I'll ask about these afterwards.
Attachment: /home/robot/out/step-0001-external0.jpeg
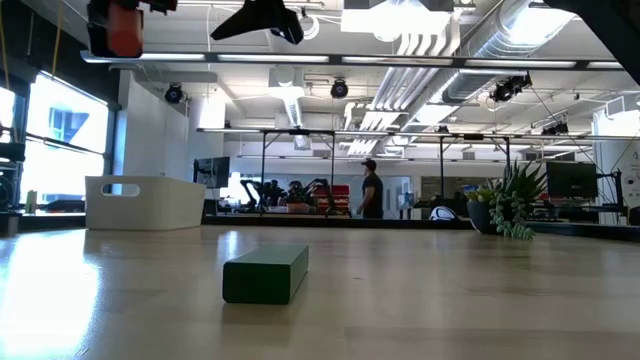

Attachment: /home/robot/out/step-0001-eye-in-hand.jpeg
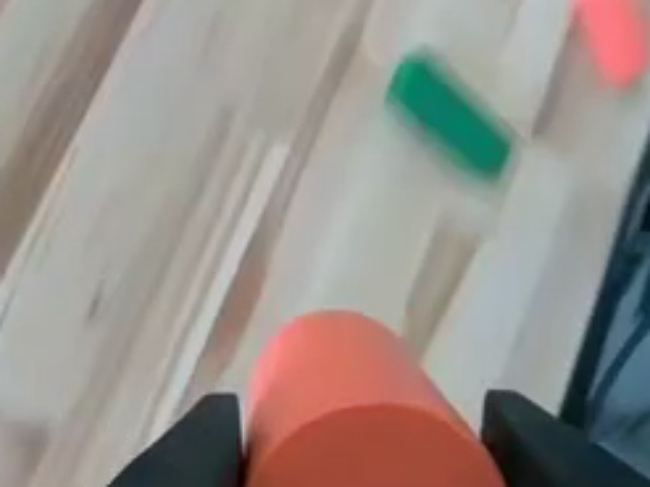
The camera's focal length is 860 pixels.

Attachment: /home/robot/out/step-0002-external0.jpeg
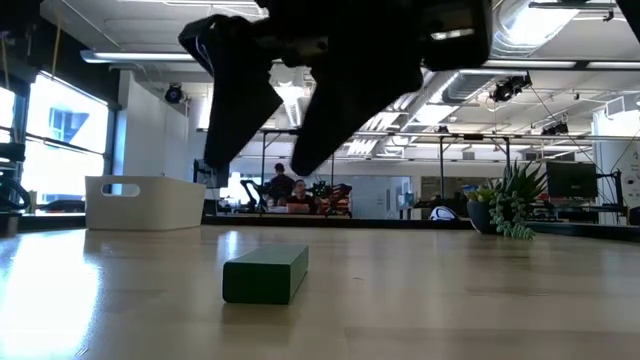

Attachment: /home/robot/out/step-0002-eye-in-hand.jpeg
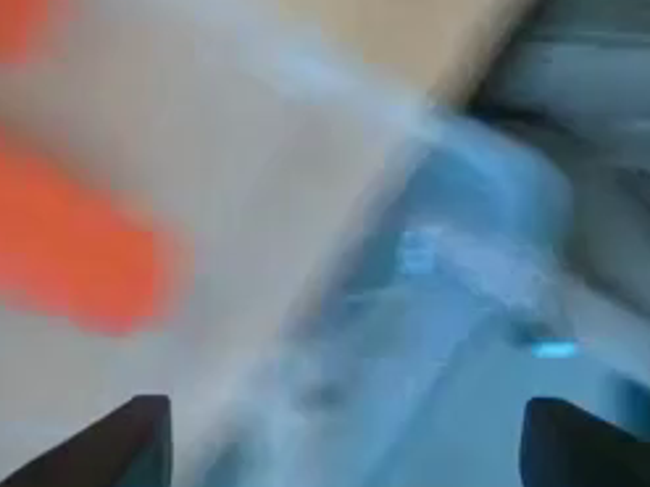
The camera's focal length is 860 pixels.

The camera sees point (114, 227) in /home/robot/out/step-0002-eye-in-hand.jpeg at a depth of 21.4 cm.
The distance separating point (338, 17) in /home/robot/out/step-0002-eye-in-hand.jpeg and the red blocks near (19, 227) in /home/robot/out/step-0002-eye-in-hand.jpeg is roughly 9.7 cm.
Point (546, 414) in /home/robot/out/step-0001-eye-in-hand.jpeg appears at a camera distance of 9.8 cm.
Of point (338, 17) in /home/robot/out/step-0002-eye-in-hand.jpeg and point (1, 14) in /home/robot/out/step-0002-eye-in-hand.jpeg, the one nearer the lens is point (1, 14) in /home/robot/out/step-0002-eye-in-hand.jpeg.
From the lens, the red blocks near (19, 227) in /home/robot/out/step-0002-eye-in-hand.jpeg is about 19.9 cm away.
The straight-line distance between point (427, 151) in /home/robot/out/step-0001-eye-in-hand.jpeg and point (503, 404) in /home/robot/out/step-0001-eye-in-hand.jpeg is 34.3 cm.
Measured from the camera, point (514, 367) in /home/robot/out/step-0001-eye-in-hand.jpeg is 47.6 cm away.
